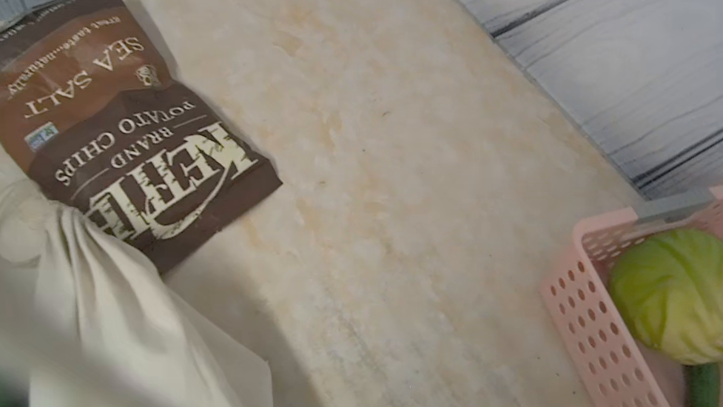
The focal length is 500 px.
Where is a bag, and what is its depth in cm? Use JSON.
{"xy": [122, 145], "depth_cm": 40.1}
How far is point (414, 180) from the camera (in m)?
0.466
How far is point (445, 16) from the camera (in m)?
0.596
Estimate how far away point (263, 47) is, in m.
0.531
